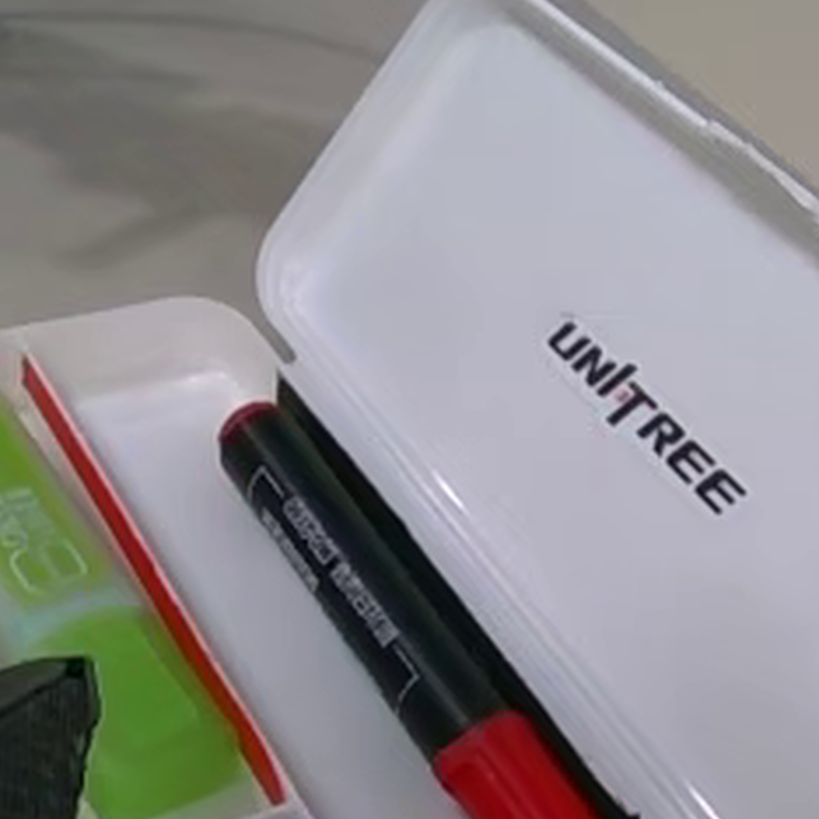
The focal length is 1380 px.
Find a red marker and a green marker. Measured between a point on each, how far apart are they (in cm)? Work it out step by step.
Red marker: at (488, 754), depth ≈ 23.2 cm
Green marker: at (29, 568), depth ≈ 25.0 cm
Gap across the image ≈ 8.9 cm
Depth gap = 25.0 - 23.2 = 1.8 cm
Total distance = sqrt(gap across the image^2 + depth gap^2) = sqrt(8.9^2 + 1.8^2) = 9.1 cm
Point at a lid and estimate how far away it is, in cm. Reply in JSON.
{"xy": [750, 502], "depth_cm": 25.1}
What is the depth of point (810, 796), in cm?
22.9
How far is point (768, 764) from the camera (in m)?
0.234
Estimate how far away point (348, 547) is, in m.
0.264
